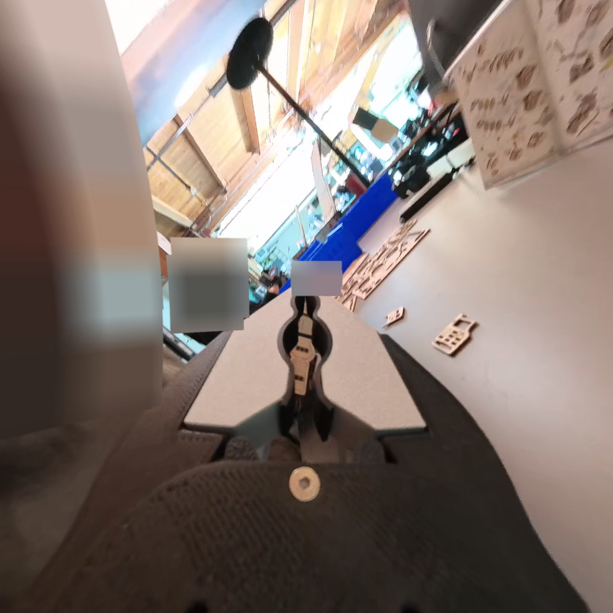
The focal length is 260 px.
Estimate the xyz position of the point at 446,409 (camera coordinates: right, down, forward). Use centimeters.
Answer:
(3.7, 2.7, 6.8)

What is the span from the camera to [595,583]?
3.31 inches

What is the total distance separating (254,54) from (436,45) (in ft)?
5.685

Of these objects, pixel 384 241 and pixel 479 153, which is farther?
pixel 384 241

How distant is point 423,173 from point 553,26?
52.5 centimetres

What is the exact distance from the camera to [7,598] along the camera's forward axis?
4.83 inches

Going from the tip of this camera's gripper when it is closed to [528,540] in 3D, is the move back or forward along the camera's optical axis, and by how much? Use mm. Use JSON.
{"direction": "back", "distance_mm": 106}

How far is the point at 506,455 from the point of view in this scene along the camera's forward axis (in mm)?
129

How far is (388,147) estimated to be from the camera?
440.5 cm

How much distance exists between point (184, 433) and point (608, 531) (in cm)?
14.5

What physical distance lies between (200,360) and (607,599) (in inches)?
5.85

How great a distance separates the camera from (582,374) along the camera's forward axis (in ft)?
0.419

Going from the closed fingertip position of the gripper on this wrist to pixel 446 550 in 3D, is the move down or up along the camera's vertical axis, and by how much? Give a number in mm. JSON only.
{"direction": "down", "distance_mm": 54}

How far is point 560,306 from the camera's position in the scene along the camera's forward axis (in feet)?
0.529

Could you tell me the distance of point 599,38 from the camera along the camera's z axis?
22.1cm

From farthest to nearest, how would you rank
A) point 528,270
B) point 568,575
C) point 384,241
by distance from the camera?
point 384,241, point 528,270, point 568,575

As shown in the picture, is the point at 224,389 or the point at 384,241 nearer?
the point at 224,389

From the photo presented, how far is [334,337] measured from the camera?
94 millimetres

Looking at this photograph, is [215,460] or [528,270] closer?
[215,460]

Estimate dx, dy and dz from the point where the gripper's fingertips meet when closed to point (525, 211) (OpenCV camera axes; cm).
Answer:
(22.6, -8.4, 11.3)

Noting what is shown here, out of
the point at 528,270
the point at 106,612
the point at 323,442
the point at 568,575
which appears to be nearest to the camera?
the point at 106,612

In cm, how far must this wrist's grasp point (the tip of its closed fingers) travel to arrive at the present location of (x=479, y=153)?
36.1

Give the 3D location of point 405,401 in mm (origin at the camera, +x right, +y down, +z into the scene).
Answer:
(27, 26, 70)

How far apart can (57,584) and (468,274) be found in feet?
1.030

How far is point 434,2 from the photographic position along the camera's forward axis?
0.361 metres

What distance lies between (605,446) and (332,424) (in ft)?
0.393

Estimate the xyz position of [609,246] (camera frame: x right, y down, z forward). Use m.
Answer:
(0.193, -0.038, 0.164)
